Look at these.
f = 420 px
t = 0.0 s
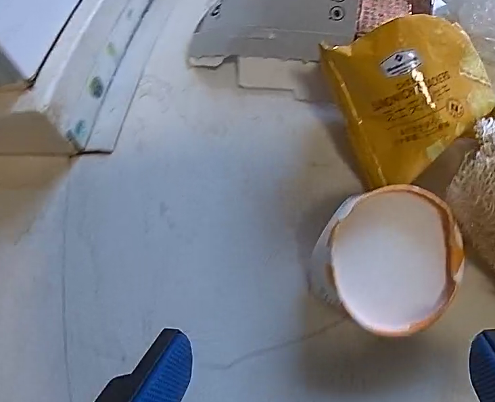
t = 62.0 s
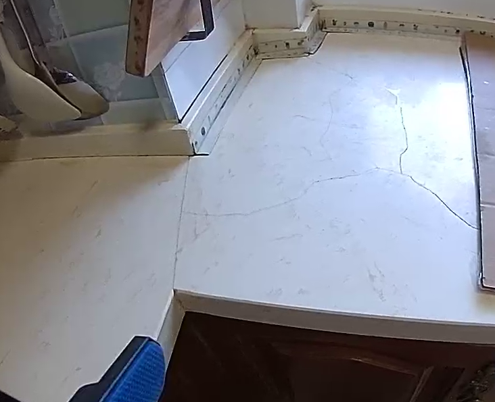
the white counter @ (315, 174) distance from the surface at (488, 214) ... 18.9 cm
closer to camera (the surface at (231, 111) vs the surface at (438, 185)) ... The surface at (438, 185)
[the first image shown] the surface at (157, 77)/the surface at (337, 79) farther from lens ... The surface at (157, 77)
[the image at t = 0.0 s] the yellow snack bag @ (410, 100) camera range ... 13.7 cm
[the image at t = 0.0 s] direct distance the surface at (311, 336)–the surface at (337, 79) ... 9.9 cm
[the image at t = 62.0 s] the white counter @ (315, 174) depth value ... 44.9 cm
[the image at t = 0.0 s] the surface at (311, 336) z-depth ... 15.2 cm
